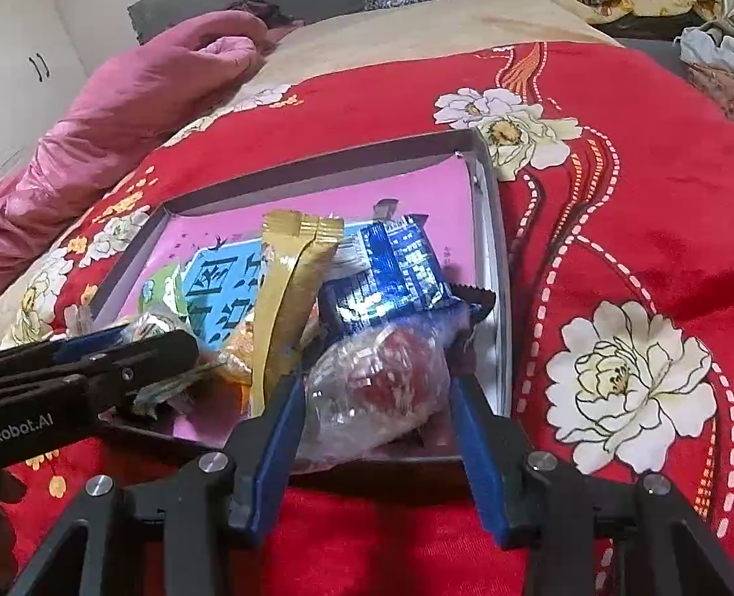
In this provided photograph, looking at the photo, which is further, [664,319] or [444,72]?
[444,72]

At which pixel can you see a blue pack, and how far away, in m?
(392, 263), 0.167 m

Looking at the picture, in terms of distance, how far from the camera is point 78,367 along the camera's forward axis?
11.1 cm

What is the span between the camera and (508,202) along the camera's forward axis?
0.233 meters

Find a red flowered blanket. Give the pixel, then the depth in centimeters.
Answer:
[677,250], 15.8 centimeters

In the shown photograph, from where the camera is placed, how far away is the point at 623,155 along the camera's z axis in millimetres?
216

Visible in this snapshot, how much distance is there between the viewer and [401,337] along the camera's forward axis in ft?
0.411

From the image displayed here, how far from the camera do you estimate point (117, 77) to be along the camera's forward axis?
62.5cm

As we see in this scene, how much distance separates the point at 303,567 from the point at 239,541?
89 mm

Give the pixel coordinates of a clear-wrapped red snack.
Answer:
[385,380]

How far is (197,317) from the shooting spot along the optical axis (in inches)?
10.02

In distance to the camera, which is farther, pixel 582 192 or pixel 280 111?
pixel 280 111

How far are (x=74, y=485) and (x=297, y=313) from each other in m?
0.205

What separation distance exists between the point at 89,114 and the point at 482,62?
73.6 cm

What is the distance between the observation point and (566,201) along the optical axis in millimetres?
208

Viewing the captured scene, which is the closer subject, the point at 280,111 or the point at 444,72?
the point at 444,72

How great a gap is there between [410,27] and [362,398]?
39.46 inches

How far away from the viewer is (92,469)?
187 millimetres

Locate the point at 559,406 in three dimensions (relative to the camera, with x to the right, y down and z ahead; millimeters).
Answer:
(81, 46, 150)

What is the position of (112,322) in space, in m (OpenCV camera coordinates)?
(-0.211, 0.023, 0.282)
